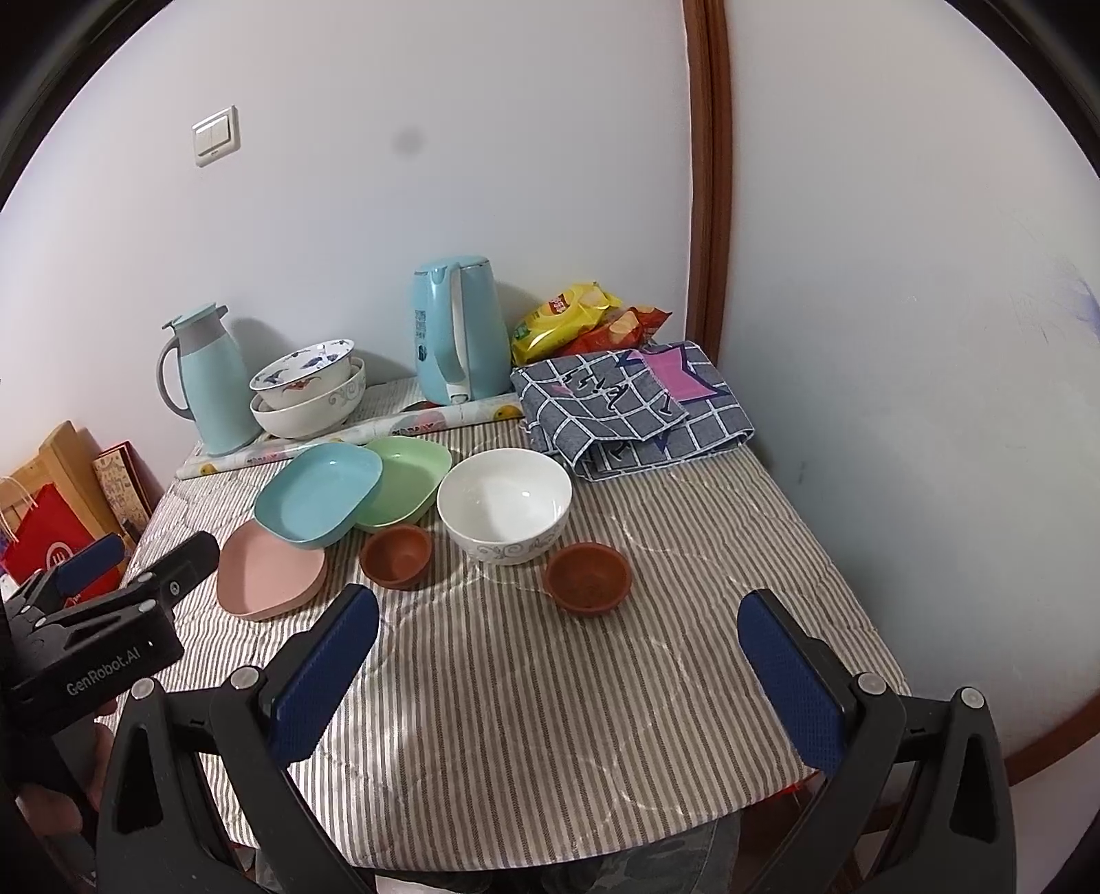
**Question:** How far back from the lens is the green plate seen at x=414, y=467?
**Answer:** ~50.5 cm

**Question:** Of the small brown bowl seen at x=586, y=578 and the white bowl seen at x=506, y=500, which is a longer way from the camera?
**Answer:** the white bowl

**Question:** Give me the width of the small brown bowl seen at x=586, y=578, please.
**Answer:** ~7.1 cm

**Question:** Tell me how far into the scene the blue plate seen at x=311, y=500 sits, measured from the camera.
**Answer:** ~41.8 cm

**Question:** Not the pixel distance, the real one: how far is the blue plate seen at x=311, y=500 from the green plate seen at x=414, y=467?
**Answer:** ~13.8 cm

